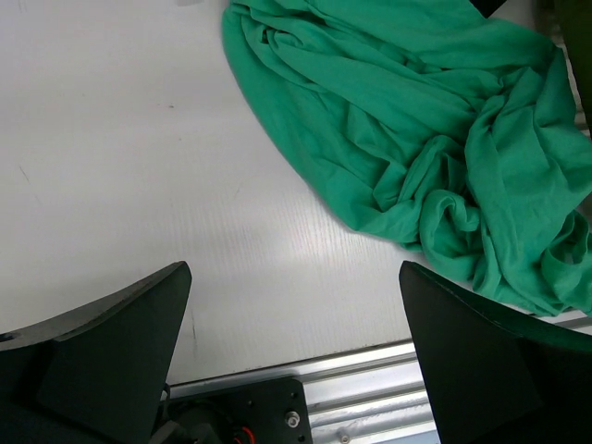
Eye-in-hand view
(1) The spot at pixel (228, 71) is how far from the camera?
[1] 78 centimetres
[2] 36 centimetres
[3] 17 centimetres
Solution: 2
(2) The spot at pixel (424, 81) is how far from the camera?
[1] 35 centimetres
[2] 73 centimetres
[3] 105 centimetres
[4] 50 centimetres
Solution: 1
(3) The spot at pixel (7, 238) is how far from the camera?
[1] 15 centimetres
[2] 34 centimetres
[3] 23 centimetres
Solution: 2
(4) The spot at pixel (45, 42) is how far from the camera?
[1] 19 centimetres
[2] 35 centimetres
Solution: 2
